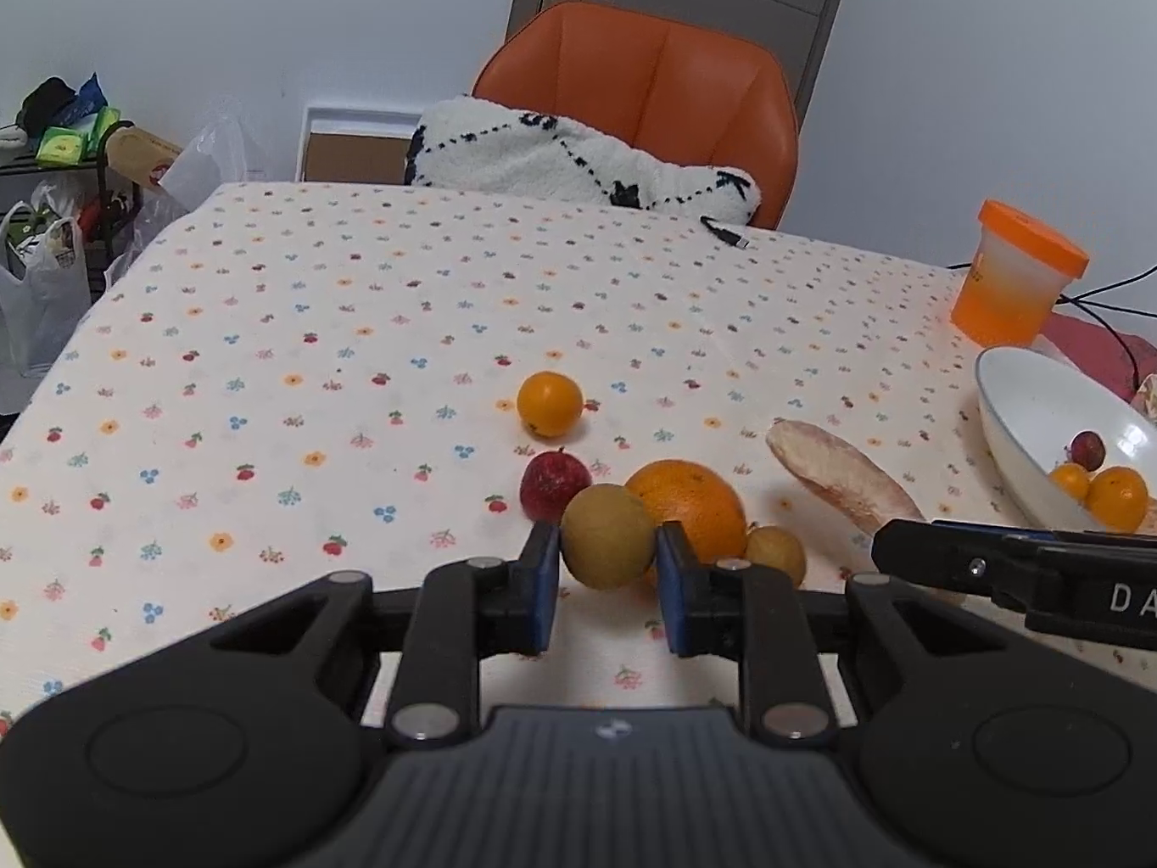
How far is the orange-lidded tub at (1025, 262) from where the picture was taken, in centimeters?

Approximately 40.5 centimeters.

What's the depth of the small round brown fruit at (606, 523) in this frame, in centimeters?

About 15.0 centimeters from the camera.

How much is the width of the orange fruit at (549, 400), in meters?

Approximately 0.025 meters.

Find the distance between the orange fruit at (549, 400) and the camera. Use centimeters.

Close to 23.8 centimeters.

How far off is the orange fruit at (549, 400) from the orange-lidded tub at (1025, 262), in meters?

About 0.393 meters apart.

